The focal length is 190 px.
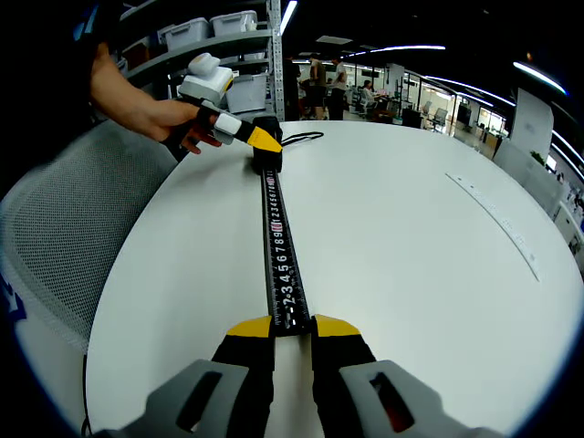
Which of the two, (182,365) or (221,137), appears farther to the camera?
(221,137)

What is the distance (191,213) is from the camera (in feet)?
0.734

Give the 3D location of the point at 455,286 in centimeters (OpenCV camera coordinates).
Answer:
(15.2, 5.7, 13.0)

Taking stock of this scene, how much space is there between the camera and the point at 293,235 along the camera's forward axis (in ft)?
0.619

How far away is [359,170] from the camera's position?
29.7cm

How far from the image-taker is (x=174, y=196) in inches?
10.26

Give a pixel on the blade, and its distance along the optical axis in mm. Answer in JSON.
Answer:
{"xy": [278, 255], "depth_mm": 159}

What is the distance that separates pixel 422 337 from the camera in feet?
0.338

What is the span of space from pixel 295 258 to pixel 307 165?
0.203 meters

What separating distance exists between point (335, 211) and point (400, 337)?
0.149 metres

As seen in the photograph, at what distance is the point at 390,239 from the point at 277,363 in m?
0.153

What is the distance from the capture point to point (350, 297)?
0.447 ft

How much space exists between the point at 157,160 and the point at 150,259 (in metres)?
0.285

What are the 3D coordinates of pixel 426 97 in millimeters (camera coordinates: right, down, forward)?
(3956, -3884, 3817)

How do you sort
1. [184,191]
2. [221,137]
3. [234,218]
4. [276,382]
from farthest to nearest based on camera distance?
[184,191] → [221,137] → [234,218] → [276,382]

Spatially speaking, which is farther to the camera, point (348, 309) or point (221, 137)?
point (221, 137)

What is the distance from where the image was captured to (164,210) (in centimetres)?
23.4

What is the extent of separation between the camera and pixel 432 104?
12.360 feet
